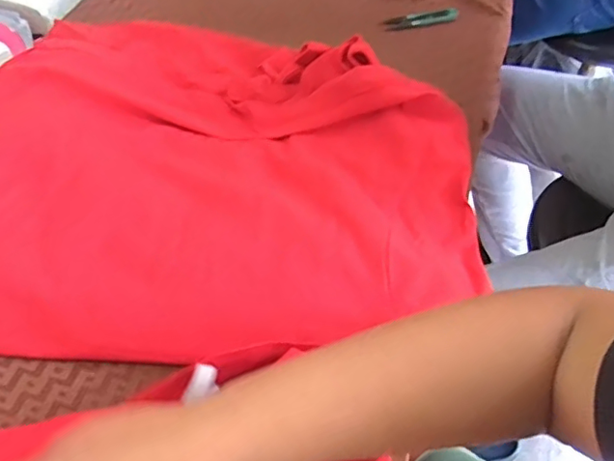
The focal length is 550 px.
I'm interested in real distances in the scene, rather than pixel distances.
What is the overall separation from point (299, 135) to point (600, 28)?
0.816 m

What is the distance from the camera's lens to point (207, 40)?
0.660m

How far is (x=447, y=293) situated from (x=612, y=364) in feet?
0.569

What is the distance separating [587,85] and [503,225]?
35.4 centimetres

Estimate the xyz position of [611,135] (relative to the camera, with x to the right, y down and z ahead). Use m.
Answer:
(0.411, -0.128, 0.725)

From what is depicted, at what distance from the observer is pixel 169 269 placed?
0.433m

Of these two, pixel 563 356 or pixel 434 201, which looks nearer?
pixel 563 356

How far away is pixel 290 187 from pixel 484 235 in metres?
0.754

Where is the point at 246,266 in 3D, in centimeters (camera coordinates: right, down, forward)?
(-4.6, 2.8, 43.3)

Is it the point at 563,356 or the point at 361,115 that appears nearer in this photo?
the point at 563,356

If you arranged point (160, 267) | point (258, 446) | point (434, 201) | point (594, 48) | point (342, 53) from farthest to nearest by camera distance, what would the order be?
point (594, 48) > point (342, 53) > point (434, 201) > point (160, 267) > point (258, 446)

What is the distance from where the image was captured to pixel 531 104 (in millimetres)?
823

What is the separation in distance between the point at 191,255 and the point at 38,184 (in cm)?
15.4

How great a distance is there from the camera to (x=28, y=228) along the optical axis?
0.458 meters

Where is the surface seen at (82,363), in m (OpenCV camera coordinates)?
(-0.169, 0.100, 0.428)

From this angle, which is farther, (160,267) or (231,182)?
(231,182)

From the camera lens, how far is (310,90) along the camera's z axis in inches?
21.94

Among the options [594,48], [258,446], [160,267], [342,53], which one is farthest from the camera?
[594,48]

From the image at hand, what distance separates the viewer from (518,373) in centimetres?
28.0

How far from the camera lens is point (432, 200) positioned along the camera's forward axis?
1.614 feet

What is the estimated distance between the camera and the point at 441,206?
490mm

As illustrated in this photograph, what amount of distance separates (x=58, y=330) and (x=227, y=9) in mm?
512

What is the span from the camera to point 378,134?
517mm
